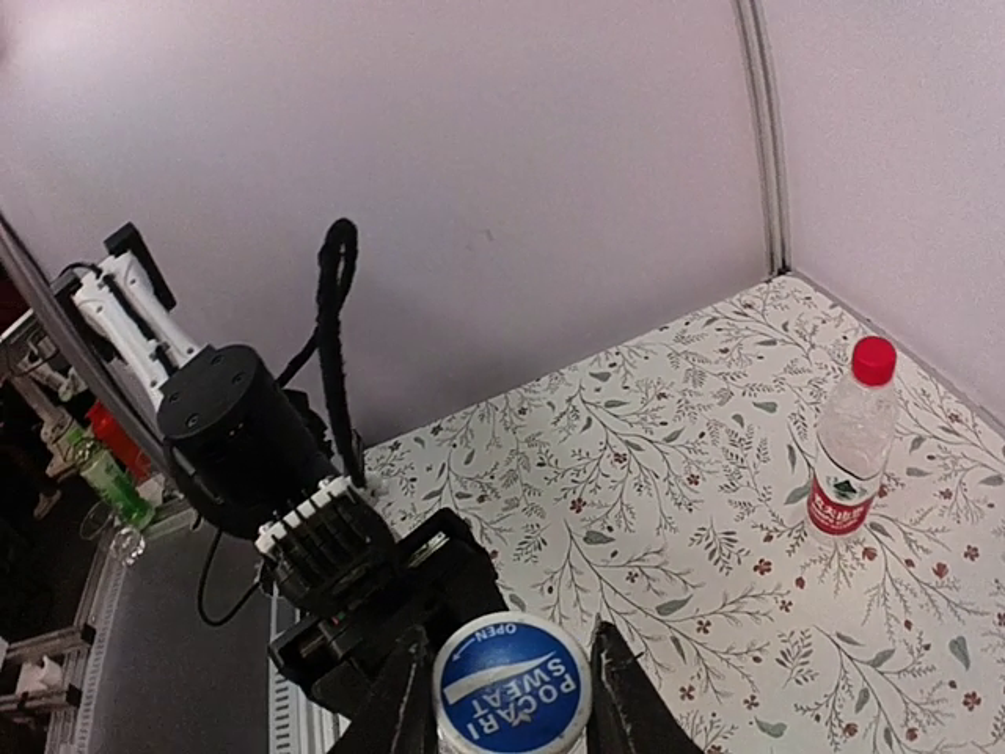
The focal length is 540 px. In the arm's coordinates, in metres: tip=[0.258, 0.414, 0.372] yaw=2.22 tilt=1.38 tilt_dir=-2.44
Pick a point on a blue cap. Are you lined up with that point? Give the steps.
Blue cap: at (511, 676)
Going straight down, the gripper lands: below the image
Error right in the image ≈ 0.006 m
Error up in the image ≈ -0.013 m (measured parallel to the ground, though from here the point appears above the landing spot)
Image right, in the arm's axes = (cos(yaw), sin(yaw)) = (cos(2.22), sin(2.22)) = (-0.605, 0.797)
Image up, in the arm's axes = (-sin(yaw), cos(yaw)) = (-0.797, -0.605)
Move = error right × image right + error up × image up = 0.006 × (-0.605, 0.797) + (-0.013) × (-0.797, -0.605) = (0.007, 0.013) m
New position = tip + move = (0.258, 0.414) + (0.007, 0.013) = (0.265, 0.427) m
Length of the move = √(0.007² + 0.013²) = 0.015 m
Lined up (within 0.02 m)? 0.015 < 0.02, so yes
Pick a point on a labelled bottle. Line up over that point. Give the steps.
Labelled bottle: at (856, 424)
Going straight down, the gripper lands: below the image
Error right in the image ≈ 0.199 m
Error up in the image ≈ 0.191 m
Image right, in the arm's axes = (cos(yaw), sin(yaw)) = (cos(2.22), sin(2.22)) = (-0.605, 0.797)
Image up, in the arm's axes = (-sin(yaw), cos(yaw)) = (-0.797, -0.605)
Move = error right × image right + error up × image up = 0.199 × (-0.605, 0.797) + 0.191 × (-0.797, -0.605) = (-0.273, 0.043) m
New position = tip + move = (0.258, 0.414) + (-0.273, 0.043) = (-0.015, 0.457) m
Length of the move = √((-0.273)² + 0.043²) = 0.276 m
Lined up before the move (within 0.02 m)? 0.276 ≥ 0.02, so no
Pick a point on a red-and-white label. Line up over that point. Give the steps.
Red-and-white label: at (842, 495)
Going straight down, the gripper lands: below the image
Error right in the image ≈ 0.195 m
Error up in the image ≈ 0.184 m
Image right, in the arm's axes = (cos(yaw), sin(yaw)) = (cos(2.22), sin(2.22)) = (-0.605, 0.797)
Image up, in the arm's axes = (-sin(yaw), cos(yaw)) = (-0.797, -0.605)
Move = error right × image right + error up × image up = 0.195 × (-0.605, 0.797) + 0.184 × (-0.797, -0.605) = (-0.265, 0.044) m
New position = tip + move = (0.258, 0.414) + (-0.265, 0.044) = (-0.007, 0.458) m
Length of the move = √((-0.265)² + 0.044²) = 0.269 m
Lined up before the move (within 0.02 m)? 0.269 ≥ 0.02, so no
